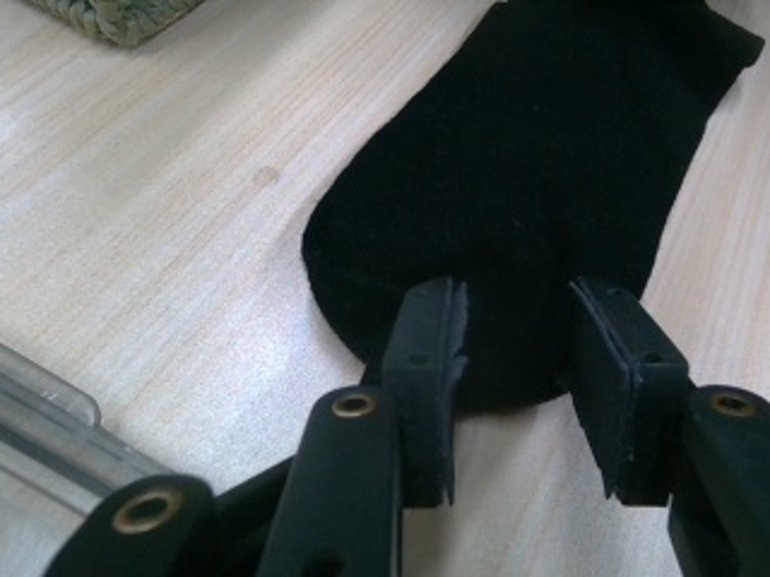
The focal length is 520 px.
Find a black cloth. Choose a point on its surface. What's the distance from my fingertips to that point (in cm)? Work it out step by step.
Where the fingertips would meet: at (509, 323), depth ≈ 11.4 cm
Black cloth: at (504, 191), depth ≈ 11.6 cm
Ahead = object depth - fingertip depth = 11.6 - 11.4 = 0.2 cm
Right of the fingertips ≈ -0.1 cm
Down from the fingertips ≈ -2.9 cm
Total distance = √(ahead² + right² + down²) = √(0.2² + (-0.1)² + (-2.9)²) = 2.9 cm
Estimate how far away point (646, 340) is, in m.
0.07
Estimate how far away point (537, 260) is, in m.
0.10
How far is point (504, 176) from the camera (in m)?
0.12
